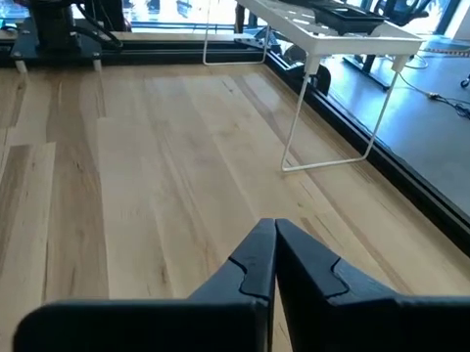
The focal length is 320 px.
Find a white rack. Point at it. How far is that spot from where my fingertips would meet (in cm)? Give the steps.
Where the fingertips would meet: at (278, 231), depth ≈ 10.9 cm
White rack: at (384, 38), depth ≈ 30.0 cm
Ahead = object depth − fingertip depth = 30.0 − 10.9 = 19.1 cm
Right of the fingertips ≈ 12.0 cm
Down from the fingertips ≈ -15.0 cm
Total distance = √(ahead² + right² + down²) = √(19.1² + 12.0² + (-15.0)²) = 27.1 cm
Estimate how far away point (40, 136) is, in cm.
36.4
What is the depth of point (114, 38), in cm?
55.4
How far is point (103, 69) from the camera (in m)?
0.52
